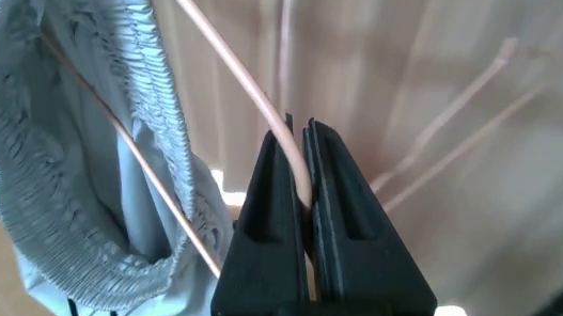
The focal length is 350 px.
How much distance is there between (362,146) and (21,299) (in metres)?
1.24

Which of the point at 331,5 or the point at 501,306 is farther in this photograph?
the point at 501,306

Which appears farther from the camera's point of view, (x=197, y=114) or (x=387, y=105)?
(x=197, y=114)

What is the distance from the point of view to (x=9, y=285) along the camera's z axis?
47.01 inches

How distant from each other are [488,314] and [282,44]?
39.80 inches

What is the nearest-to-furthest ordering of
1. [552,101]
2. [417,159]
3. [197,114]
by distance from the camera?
[552,101]
[417,159]
[197,114]

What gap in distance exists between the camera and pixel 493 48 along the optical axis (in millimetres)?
542

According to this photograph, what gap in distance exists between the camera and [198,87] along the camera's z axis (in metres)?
1.03

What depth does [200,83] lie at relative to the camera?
101.3 cm

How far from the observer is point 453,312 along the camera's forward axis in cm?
110.2

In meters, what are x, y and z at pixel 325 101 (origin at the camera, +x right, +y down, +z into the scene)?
(0.099, -0.128, 0.789)

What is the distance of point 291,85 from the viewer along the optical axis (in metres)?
0.80

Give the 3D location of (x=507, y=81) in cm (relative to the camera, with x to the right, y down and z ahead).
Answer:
(37.3, -12.6, 56.9)

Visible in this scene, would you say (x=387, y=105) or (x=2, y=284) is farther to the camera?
(x=2, y=284)

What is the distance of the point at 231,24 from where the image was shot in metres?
0.76

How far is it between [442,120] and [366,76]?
0.560 feet

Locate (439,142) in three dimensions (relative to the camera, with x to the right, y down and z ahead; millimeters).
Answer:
(328, -32, 723)

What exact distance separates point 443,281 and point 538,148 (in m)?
0.59

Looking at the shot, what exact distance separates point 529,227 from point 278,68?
0.66 meters

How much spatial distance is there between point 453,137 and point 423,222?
0.32 metres

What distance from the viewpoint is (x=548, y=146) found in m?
0.62

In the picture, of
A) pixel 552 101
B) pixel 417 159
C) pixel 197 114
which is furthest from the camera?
pixel 197 114

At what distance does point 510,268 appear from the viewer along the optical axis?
903 mm
